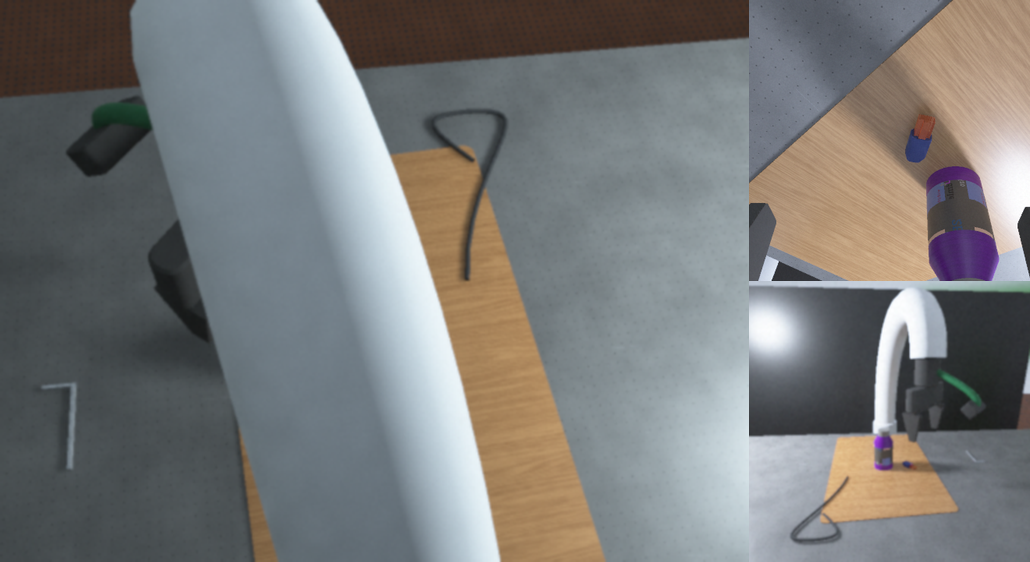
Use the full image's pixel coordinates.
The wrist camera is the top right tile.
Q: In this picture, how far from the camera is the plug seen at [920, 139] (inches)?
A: ~7.8 in.
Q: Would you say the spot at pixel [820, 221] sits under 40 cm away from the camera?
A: Yep.
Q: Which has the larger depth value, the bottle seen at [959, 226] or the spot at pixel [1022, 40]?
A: The bottle seen at [959, 226].
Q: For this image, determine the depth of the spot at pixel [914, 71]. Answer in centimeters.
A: ~17.7 cm.
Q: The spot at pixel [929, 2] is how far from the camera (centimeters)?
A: ~15.2 cm.
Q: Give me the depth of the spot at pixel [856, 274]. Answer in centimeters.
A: ~37.0 cm.
